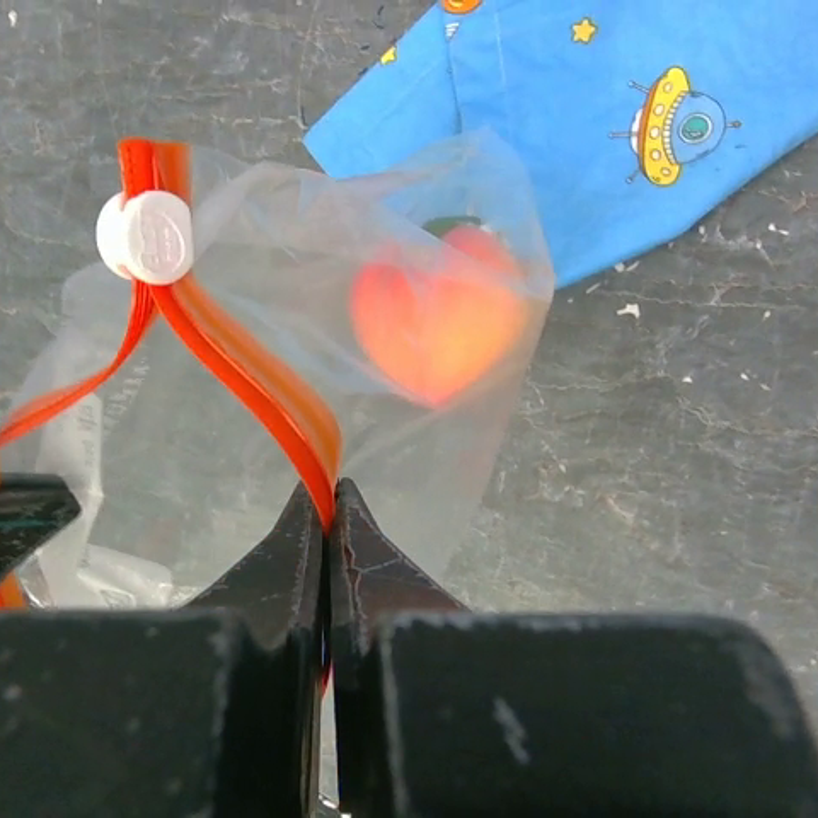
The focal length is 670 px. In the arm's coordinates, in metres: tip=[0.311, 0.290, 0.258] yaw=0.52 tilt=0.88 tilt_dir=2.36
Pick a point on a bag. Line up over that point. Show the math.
Bag: at (162, 464)
Spot straight below the gripper: (459, 422)
Error right in the image ≈ -0.197 m
Error up in the image ≈ -0.032 m
Image right, in the arm's axes = (cos(yaw), sin(yaw)) = (cos(0.52), sin(0.52)) = (0.868, 0.497)
Image up, in the arm's axes = (-sin(yaw), cos(yaw)) = (-0.497, 0.868)
Move = error right × image right + error up × image up = -0.197 × (0.868, 0.497) + (-0.032) × (-0.497, 0.868) = (-0.155, -0.126) m
Goal = tip + move = (0.311, 0.290) + (-0.155, -0.126) = (0.156, 0.164) m
Distance to move = √((-0.155)² + (-0.126)²) = 0.200 m
Already lined up (within 0.02 m)? 0.200 ≥ 0.02, so no
